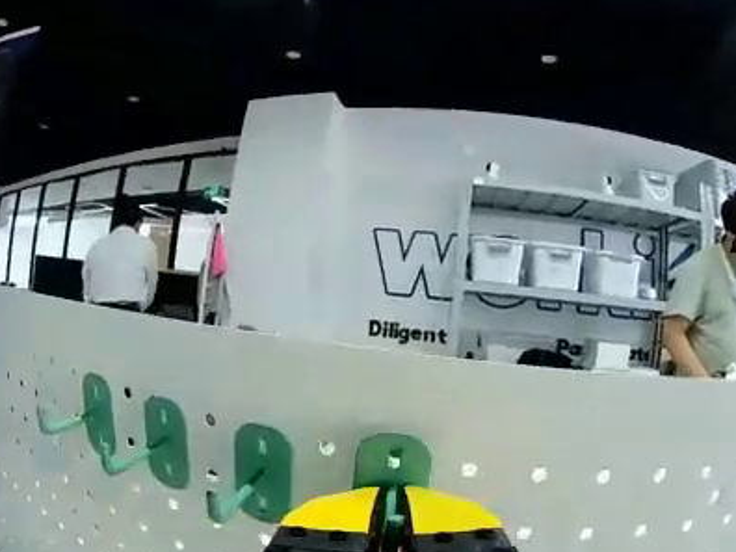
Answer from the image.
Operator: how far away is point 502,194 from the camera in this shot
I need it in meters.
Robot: 2.130 m.
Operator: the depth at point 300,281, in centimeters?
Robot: 256.6 cm.
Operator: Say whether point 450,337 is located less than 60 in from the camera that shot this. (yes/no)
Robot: No.
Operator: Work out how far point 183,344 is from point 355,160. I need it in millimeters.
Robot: 2756 mm.
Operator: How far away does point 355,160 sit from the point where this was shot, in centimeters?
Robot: 276.4 cm.
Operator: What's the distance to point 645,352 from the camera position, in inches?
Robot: 88.1 in.
